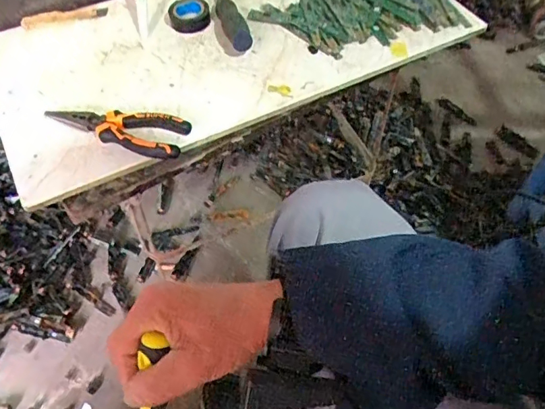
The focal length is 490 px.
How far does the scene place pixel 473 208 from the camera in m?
0.89

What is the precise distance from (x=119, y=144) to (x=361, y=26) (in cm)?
33.6

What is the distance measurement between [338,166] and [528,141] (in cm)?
38.5

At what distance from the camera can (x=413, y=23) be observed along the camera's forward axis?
2.007 ft

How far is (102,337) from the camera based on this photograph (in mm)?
859

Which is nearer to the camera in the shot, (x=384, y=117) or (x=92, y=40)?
(x=92, y=40)

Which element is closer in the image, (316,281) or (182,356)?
(182,356)

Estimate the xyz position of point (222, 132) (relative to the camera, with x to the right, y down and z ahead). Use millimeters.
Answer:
(-55, -79, 537)

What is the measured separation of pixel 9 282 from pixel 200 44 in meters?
0.57

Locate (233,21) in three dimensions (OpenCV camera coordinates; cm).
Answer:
(-4.9, -22.6, 60.2)

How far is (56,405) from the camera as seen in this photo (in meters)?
0.80

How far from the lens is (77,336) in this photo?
2.814 feet

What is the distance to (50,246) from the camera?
3.023 feet

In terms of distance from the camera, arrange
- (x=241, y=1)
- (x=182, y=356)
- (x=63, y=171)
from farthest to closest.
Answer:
(x=241, y=1), (x=63, y=171), (x=182, y=356)

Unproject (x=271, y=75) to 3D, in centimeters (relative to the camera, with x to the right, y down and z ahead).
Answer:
(-0.1, -15.3, 57.9)

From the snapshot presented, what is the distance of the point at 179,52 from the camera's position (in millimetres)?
596

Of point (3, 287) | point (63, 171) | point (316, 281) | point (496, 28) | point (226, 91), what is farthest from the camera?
point (496, 28)

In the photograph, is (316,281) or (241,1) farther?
(241,1)

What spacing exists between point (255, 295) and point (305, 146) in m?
0.75

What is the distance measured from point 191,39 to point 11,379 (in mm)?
635

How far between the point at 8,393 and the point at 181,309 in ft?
2.14

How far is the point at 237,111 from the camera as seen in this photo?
55.7cm

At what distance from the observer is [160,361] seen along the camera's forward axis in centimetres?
31.1
